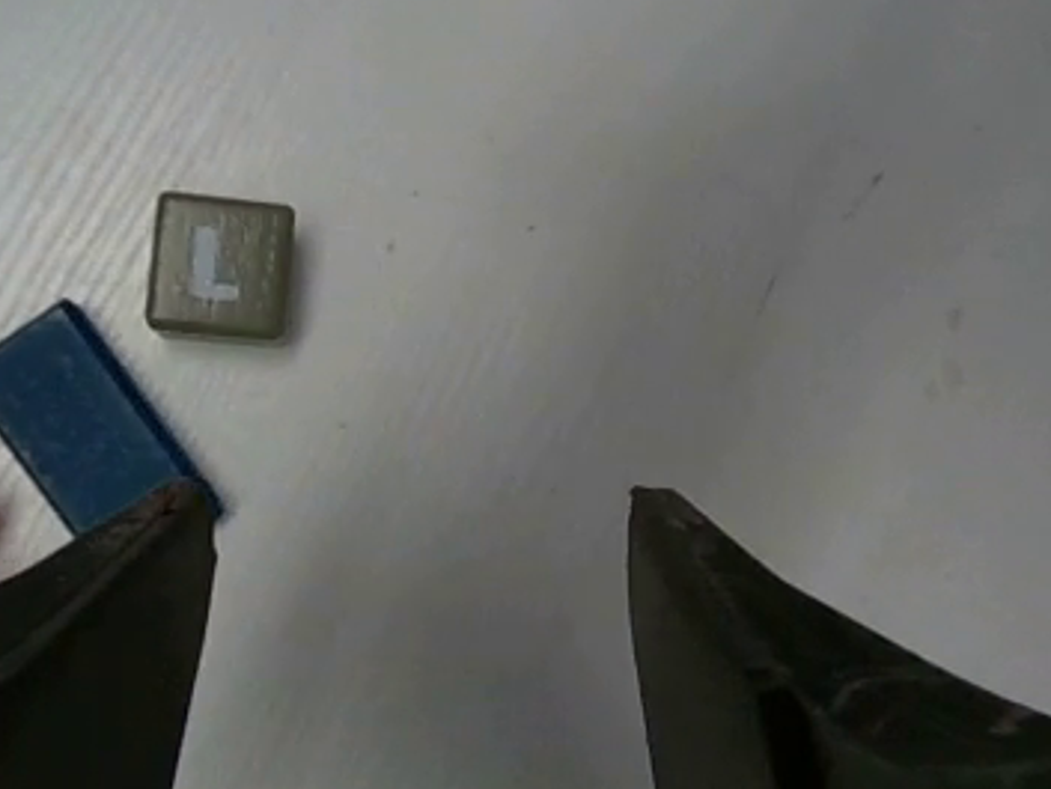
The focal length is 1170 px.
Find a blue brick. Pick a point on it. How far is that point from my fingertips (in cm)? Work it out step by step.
Where the fingertips would meet: pixel (415, 512), depth ≈ 14.9 cm
Blue brick: pixel (78, 415), depth ≈ 25.5 cm
Ahead = object depth - fingertip depth = 25.5 - 14.9 = 10.6 cm
Right of the fingertips ≈ -7.7 cm
Down from the fingertips ≈ -0.9 cm
Total distance = √(ahead² + right² + down²) = √(10.6² + (-7.7)² + (-0.9)²) = 13.1 cm
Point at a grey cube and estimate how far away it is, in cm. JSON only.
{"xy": [218, 266], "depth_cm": 24.7}
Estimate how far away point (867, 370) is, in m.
0.30
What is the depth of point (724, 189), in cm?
29.6
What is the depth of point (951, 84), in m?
0.31
